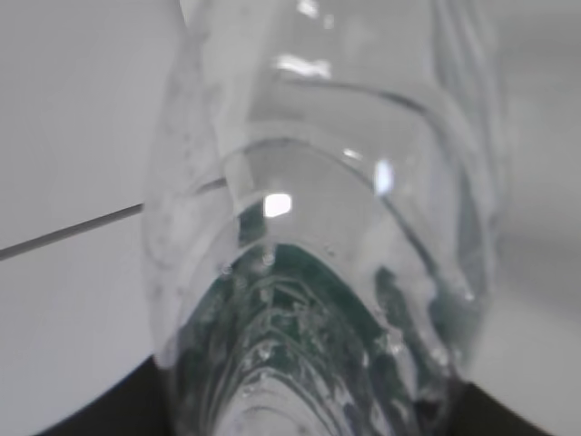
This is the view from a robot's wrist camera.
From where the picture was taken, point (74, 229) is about 353 mm away.
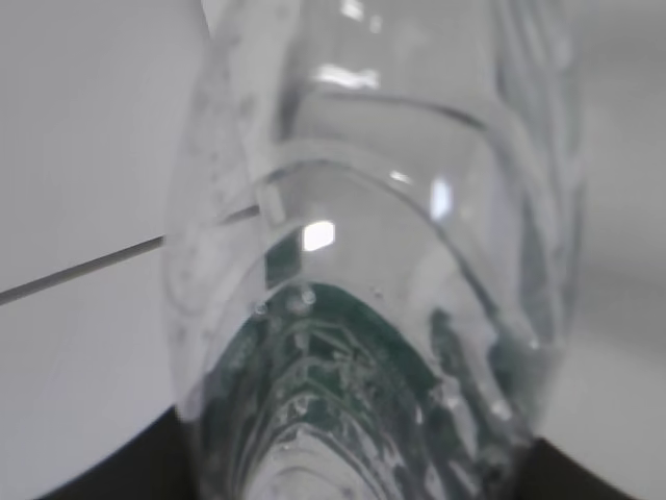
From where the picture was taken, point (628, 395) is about 221 mm away.
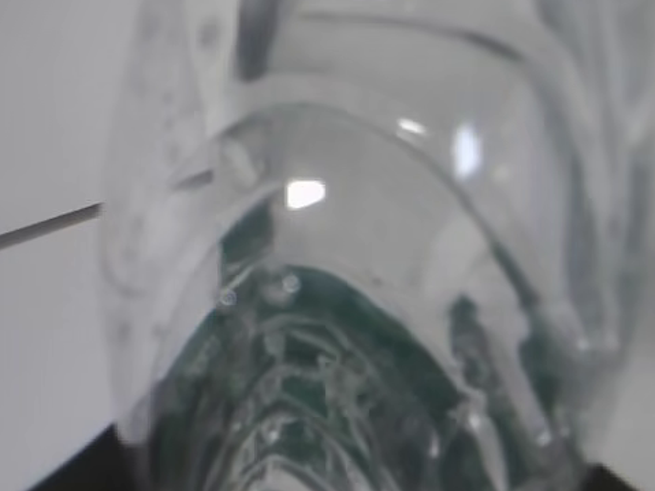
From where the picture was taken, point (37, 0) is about 345 mm away.
